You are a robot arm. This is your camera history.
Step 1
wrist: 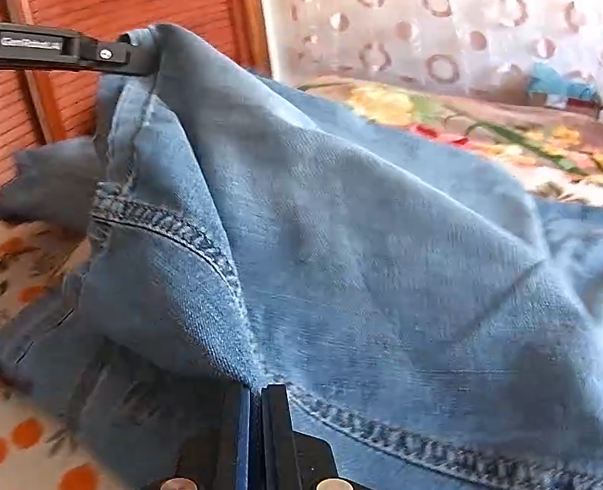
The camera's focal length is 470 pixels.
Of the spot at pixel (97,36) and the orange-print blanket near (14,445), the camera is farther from the spot at pixel (97,36).
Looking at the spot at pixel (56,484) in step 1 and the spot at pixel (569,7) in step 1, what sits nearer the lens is the spot at pixel (56,484) in step 1.
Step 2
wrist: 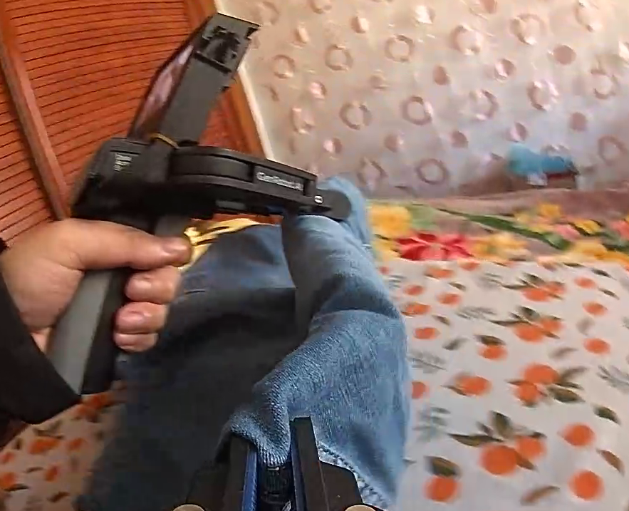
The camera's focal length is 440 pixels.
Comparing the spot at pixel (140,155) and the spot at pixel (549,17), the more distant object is the spot at pixel (549,17).
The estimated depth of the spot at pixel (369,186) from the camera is 2280 mm.
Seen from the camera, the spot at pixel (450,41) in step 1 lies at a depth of 1848 mm.
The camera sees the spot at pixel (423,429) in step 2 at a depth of 315 mm.
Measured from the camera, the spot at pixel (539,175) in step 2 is 1733 mm away.
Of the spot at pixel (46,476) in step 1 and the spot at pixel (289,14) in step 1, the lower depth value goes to the spot at pixel (46,476) in step 1.
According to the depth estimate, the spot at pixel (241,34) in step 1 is 1297 mm from the camera.
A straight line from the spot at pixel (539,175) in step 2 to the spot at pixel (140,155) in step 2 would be 1897 mm long.
